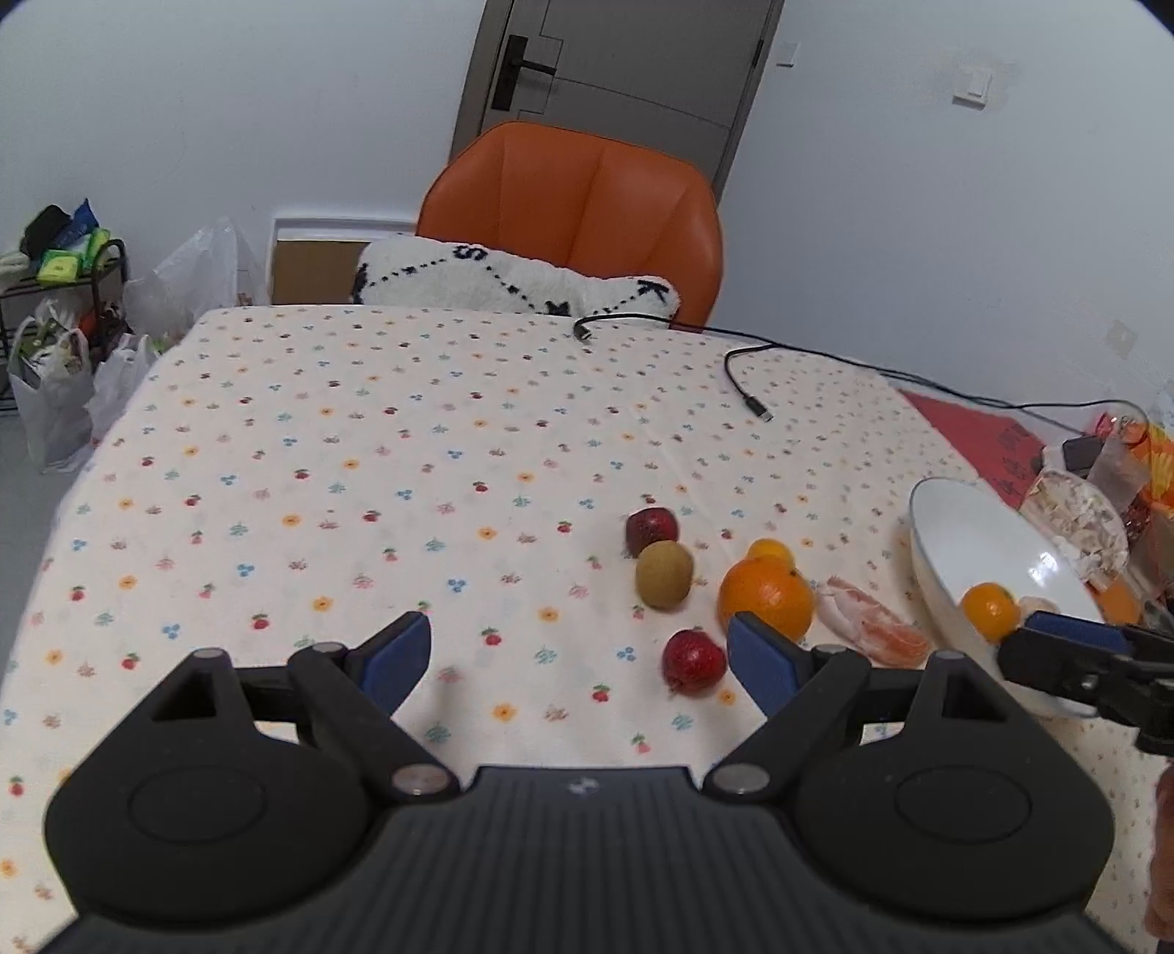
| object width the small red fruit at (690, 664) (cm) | 2 |
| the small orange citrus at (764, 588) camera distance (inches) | 8 |
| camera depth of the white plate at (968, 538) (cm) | 32 |
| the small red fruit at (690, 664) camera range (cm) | 19 |
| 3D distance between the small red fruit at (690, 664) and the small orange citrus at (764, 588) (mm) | 47 |
